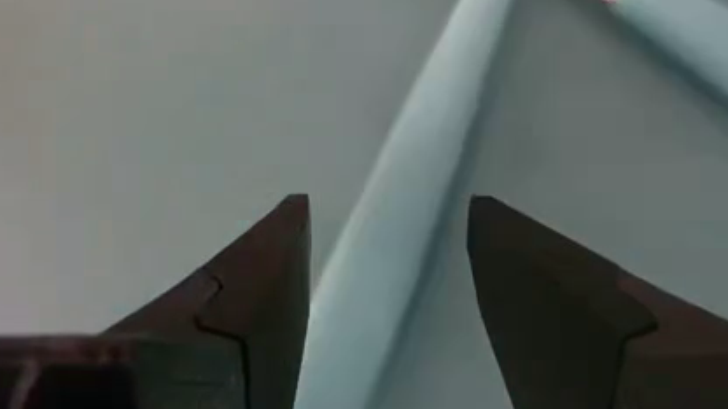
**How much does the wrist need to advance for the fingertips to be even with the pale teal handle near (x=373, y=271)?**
0.6 cm

